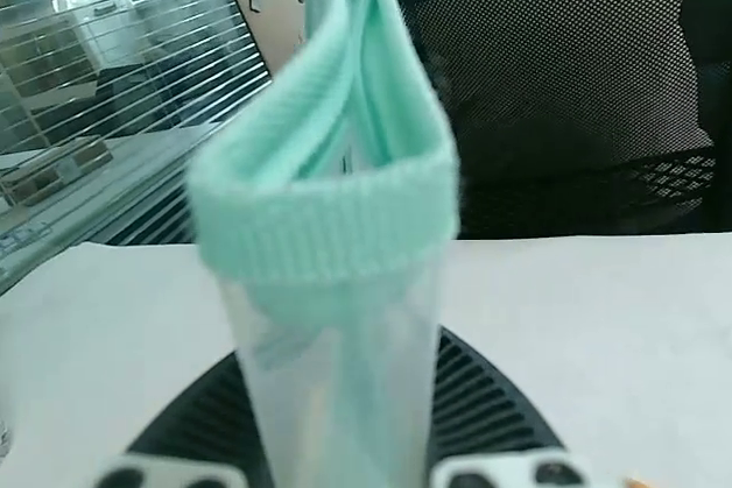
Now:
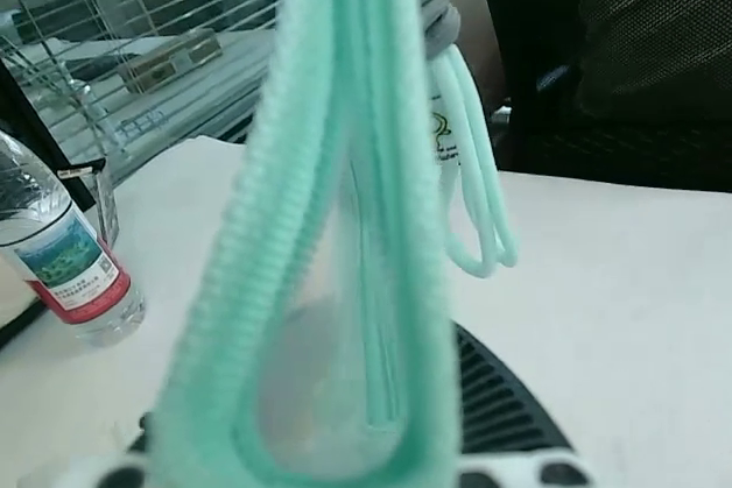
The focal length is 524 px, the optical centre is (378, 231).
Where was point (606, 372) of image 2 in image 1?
hidden
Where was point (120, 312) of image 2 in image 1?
out of view
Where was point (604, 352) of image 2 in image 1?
hidden
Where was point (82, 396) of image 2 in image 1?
out of view
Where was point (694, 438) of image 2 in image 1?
hidden
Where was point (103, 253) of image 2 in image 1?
out of view
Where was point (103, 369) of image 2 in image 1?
out of view
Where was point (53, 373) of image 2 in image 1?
out of view
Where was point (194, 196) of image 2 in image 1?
[72, 306]
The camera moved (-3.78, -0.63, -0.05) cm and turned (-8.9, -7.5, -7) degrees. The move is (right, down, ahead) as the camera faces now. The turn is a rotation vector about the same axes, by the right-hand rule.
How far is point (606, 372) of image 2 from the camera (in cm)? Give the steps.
In image 1: hidden, so can't triangulate
Estimated depth ≈ 31.4 cm
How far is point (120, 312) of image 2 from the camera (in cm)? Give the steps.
In image 1: out of view, so can't triangulate
Estimated depth ≈ 41.1 cm
